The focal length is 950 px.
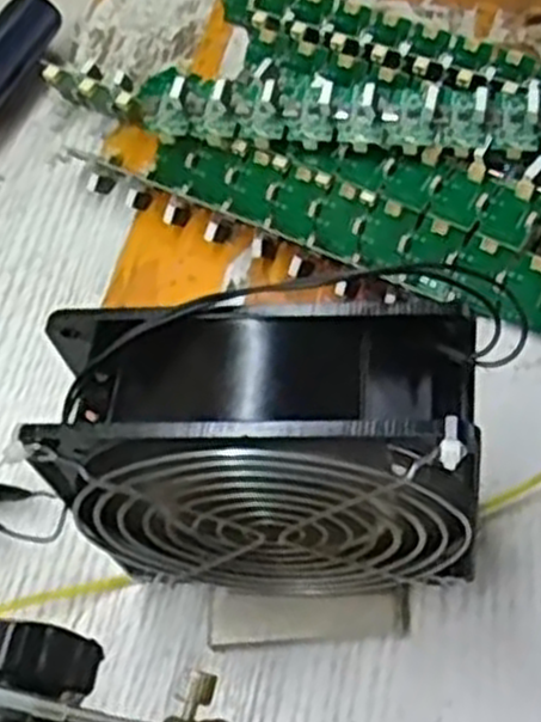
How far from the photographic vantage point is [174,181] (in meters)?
0.440

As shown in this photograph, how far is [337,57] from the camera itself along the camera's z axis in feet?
1.455

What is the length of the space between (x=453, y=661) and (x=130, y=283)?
0.208 metres

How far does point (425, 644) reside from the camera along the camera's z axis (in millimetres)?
334

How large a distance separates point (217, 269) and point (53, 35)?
0.169 m

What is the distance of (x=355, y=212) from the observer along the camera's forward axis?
1.321ft

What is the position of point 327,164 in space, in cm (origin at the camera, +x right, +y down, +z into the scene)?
(2.5, -8.6, 40.7)

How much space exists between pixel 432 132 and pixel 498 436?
0.426 feet

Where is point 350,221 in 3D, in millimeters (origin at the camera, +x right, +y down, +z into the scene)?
(35, -60, 405)

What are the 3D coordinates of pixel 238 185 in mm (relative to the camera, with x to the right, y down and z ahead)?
(-14, -79, 427)

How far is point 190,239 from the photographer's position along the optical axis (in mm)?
429

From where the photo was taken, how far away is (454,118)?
1.277 ft

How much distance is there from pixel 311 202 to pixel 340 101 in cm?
4.6

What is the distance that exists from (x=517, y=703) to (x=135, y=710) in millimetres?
128

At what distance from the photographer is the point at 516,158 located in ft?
1.267

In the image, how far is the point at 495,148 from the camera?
38.7 cm

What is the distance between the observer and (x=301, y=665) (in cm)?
33.7

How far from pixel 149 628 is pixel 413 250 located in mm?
178
